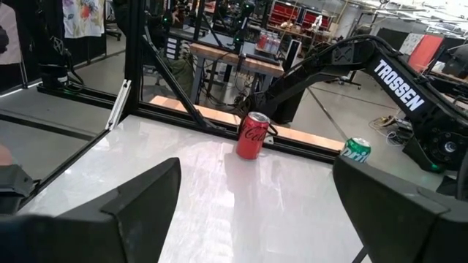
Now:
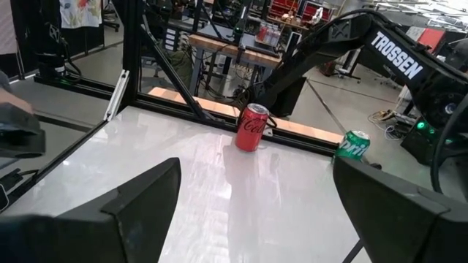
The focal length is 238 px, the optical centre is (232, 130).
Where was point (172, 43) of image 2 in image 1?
[174, 52]
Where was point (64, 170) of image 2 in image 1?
[66, 179]
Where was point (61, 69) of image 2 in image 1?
[64, 78]
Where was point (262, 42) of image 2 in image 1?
[262, 50]
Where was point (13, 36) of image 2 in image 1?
[17, 46]
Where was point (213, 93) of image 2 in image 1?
[214, 101]
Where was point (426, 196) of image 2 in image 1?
on the gripper
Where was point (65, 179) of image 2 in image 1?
[67, 188]
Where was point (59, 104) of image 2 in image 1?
[61, 112]
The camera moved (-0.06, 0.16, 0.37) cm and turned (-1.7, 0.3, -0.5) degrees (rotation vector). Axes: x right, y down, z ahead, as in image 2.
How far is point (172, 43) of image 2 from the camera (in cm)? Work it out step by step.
Match in image 1: (174, 52)
Lens distortion: small
Corrected for the turn = (174, 52) rotated by (1.7, -0.3, 0.5) degrees = (173, 43)
Disparity in x = 173 − 172 = 1 px, too small to triangulate
Estimated depth ≈ 203.1 cm
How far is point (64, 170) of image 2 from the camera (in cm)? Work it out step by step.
Match in image 1: (66, 179)
Lens distortion: small
Corrected for the turn = (66, 179) rotated by (1.7, -0.3, 0.5) degrees = (65, 170)
Disparity in x = 65 − 64 = 1 px, too small to triangulate
Estimated depth ≈ 44.3 cm
